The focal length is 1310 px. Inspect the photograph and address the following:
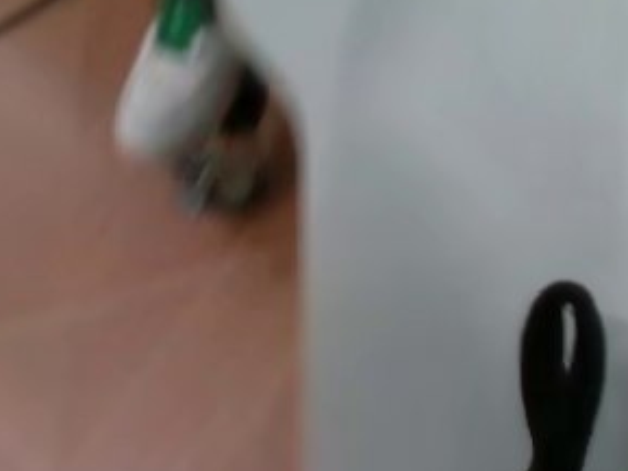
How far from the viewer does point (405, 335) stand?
242 millimetres

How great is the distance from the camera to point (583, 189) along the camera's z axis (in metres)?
0.238

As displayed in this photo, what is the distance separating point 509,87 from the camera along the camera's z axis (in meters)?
0.255

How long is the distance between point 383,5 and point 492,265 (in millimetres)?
68

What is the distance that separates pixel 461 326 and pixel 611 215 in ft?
0.107

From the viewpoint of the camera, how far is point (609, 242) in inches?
9.12

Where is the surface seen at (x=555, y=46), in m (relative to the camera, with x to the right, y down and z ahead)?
(0.046, -0.036, 0.255)

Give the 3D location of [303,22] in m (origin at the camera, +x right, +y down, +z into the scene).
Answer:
(-0.002, -0.046, 0.287)

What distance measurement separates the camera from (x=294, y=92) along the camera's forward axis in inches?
11.00

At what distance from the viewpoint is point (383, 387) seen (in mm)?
239

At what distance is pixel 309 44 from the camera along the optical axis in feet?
0.929

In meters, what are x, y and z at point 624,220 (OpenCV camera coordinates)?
(0.054, -0.003, 0.232)

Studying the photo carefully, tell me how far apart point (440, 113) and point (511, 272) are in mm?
39

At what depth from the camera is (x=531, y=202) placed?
242 millimetres

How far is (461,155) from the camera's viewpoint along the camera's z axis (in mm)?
254

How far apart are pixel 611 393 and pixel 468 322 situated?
3.0cm
